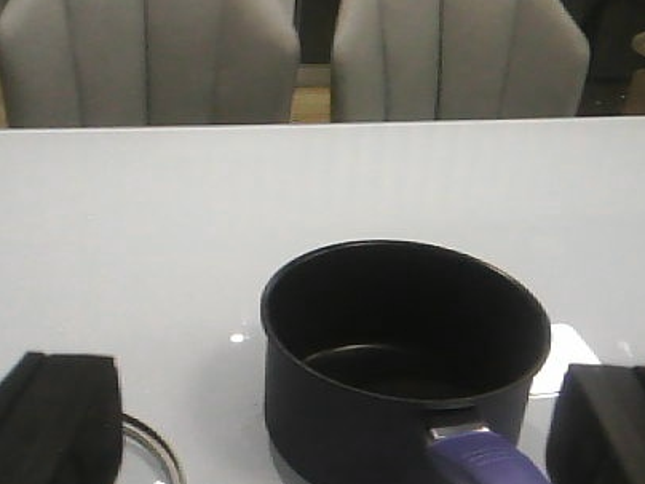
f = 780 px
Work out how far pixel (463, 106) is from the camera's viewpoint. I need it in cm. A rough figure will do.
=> Somewhere near 146 centimeters.
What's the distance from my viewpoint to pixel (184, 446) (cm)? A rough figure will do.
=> Approximately 47 centimeters.
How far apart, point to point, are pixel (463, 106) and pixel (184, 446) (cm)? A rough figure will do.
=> ~112 centimeters
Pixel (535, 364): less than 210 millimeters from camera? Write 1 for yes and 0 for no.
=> 0
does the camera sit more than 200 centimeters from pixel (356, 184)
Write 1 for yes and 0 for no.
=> 0
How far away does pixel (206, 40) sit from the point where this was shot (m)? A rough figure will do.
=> Looks like 1.34 meters.
